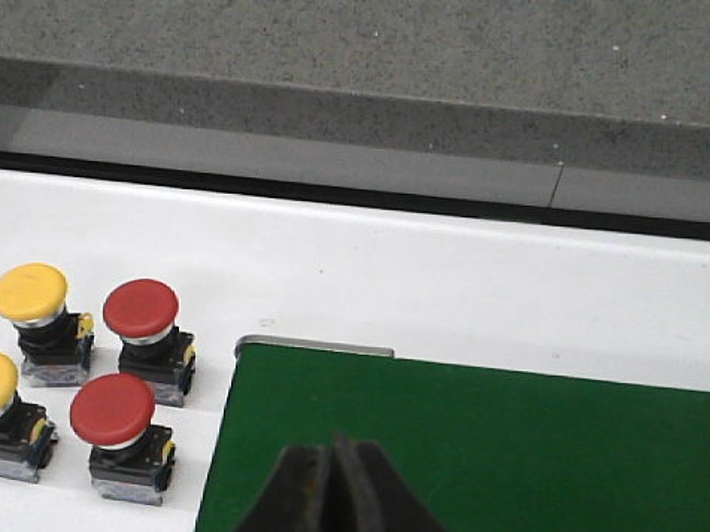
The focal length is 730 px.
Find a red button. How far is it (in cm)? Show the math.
Location: (111, 410)
Opposite edges: (70, 410), (152, 410)
Size in pixels = 152 - 70 = 82 px
Real size: about 3.7 cm
Distance = focal length * real size / size in pixels = 730 * 3.7 / 82 = 32.9 cm
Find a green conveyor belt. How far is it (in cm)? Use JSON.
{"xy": [604, 495], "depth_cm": 31.6}
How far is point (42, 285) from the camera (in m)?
0.380
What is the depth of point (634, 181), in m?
0.482
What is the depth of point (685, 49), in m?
0.488
